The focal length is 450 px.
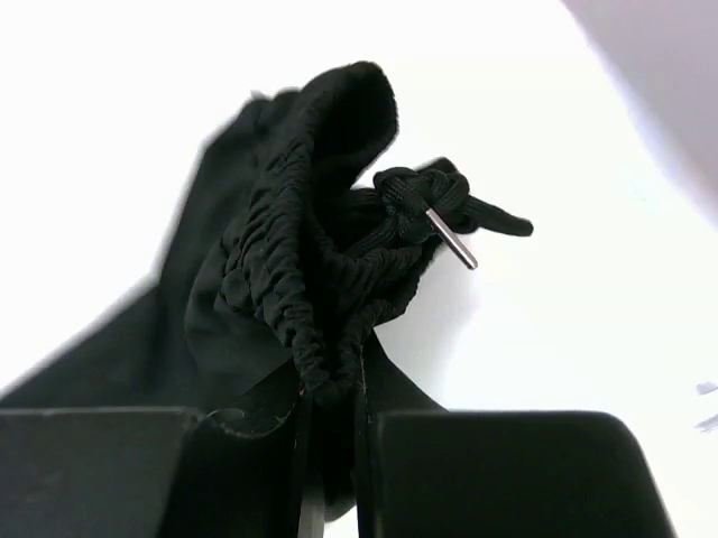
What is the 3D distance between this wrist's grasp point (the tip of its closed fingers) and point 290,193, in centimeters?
4.9

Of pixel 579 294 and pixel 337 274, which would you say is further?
pixel 579 294

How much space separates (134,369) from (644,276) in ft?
0.940

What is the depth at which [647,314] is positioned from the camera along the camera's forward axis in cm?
24.0

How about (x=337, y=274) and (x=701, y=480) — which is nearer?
(x=337, y=274)

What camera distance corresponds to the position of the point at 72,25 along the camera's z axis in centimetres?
33.1

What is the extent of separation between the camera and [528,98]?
0.251m

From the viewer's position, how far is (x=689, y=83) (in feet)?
0.701

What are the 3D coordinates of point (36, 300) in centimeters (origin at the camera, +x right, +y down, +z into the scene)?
(-26.9, 2.4, 36.3)

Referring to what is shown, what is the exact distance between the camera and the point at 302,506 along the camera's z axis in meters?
0.072

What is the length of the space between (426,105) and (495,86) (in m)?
0.040

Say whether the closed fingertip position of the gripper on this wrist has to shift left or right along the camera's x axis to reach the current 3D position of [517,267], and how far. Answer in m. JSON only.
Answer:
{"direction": "right", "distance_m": 0.095}

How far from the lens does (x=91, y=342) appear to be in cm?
26.4

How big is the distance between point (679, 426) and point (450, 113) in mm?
215

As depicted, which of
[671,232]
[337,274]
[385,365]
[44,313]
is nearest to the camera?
[385,365]

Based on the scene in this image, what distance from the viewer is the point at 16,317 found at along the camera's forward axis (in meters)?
0.371

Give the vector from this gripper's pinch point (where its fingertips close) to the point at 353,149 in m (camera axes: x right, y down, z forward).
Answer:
(0.003, -0.063, 0.010)

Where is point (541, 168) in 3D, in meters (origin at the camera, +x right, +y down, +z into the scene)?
(0.102, -0.059, 0.251)

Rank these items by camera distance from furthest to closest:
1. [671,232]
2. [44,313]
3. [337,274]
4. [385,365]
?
[44,313] → [671,232] → [337,274] → [385,365]

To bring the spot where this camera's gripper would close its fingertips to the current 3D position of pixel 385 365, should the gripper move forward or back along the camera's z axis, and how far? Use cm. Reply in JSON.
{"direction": "back", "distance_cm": 4.7}

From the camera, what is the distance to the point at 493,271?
0.848ft

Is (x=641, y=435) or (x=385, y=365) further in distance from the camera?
(x=641, y=435)

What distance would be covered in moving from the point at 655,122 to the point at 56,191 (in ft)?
1.356

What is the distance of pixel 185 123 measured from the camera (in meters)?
0.309

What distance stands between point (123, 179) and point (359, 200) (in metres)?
0.249

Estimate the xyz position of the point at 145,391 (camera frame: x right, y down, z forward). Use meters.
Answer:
(-0.120, 0.066, 0.245)

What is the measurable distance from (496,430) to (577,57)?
0.264 metres
